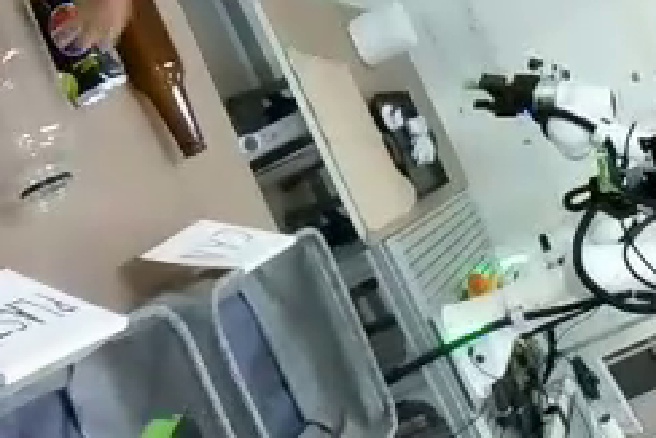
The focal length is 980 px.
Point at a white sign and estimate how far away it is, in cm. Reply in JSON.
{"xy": [213, 245], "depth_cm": 81.8}
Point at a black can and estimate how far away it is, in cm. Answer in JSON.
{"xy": [92, 71], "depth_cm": 81.1}
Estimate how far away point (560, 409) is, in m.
2.396
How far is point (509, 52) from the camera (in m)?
3.358
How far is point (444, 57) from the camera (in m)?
3.426
